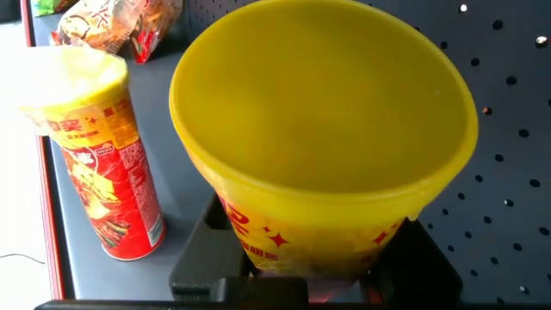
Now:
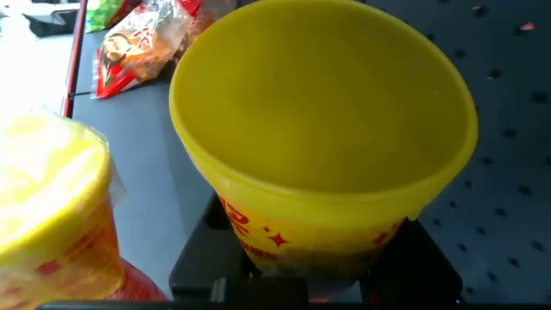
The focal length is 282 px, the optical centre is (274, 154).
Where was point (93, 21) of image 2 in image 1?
[41, 5]
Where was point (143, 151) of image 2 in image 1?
hidden
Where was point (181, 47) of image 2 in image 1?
[137, 27]
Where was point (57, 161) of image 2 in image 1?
[100, 67]
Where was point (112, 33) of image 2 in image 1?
[69, 15]
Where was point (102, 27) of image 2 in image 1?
[51, 12]
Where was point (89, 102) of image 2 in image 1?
hidden
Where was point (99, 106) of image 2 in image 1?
hidden
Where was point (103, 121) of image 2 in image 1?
hidden
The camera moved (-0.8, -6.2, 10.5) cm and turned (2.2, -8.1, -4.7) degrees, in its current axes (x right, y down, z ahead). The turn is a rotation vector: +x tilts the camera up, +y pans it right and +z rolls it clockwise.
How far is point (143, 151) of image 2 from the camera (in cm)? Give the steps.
Match in image 1: hidden, so can't triangulate
Depth ≈ 39.5 cm
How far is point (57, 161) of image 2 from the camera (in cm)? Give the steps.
Match in image 1: (100, 67)
Lens distortion: small
With the camera's turn undone = (100, 67) rotated by (-2.2, 8.1, 4.7) degrees = (159, 73)
Shift in x = 159 − 57 = 102 px
Pixels from centre = 159 − 274 = -115 px
Depth = (focal length × move right − pixels from centre × move ahead) / shift = (282 × (-0.8) − (-115) × 10.5) / 102 = (-225.6 − (-1207.5)) / 102 = 981.9 / 102 = 9.6 cm
